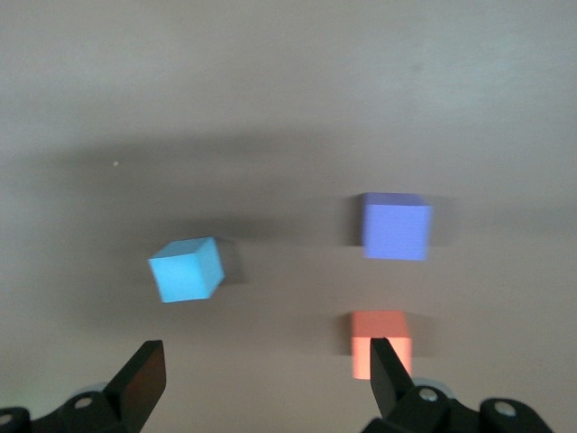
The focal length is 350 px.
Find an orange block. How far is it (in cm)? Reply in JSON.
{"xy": [370, 324], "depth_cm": 43.4}
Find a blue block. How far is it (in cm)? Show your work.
Location: (187, 268)
Opposite edges: (153, 274), (221, 266)
Span in pixels = √((221 − 153)² + (274 − 266)²) = 68 px
True span ≈ 8.6 cm
Distance = focal length × true span / span in pixels = 350 × 8.6 / 68 = 44.3 cm
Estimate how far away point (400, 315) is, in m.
0.45
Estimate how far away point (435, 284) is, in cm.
43.6
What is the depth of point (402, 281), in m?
0.44
